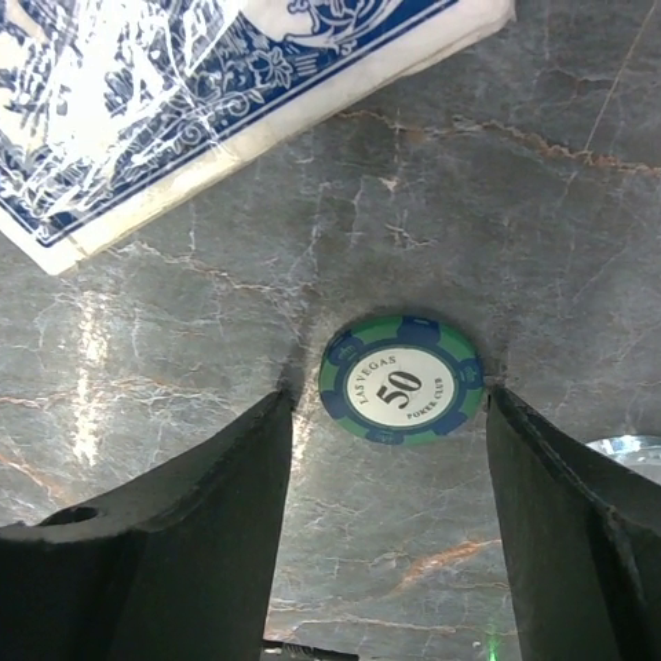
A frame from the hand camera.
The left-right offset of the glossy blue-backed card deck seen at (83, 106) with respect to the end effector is 45 mm left.
